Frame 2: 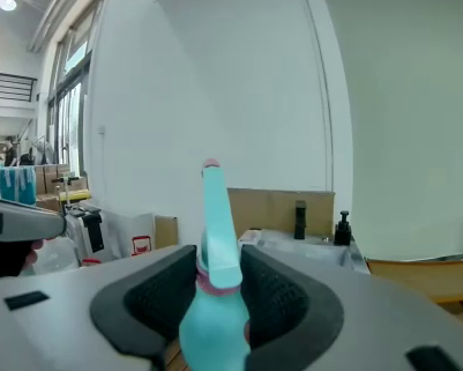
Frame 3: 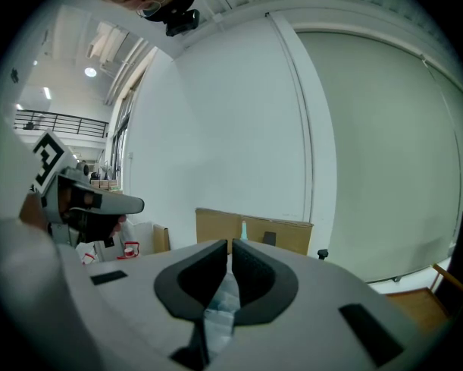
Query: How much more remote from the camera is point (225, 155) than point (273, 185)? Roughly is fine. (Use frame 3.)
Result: 11 centimetres
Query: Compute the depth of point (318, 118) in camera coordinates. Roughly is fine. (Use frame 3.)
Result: 36 centimetres
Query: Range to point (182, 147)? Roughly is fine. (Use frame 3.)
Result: 74 centimetres
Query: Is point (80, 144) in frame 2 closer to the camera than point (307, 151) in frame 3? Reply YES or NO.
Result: NO
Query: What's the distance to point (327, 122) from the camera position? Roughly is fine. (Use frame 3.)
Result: 35 centimetres
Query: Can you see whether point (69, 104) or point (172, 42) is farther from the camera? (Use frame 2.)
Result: point (69, 104)
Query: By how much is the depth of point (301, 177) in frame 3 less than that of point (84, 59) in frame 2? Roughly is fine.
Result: 143 centimetres
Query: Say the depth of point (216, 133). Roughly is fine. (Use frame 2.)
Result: 98 centimetres
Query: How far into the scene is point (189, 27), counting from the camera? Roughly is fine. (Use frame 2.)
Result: 92 centimetres
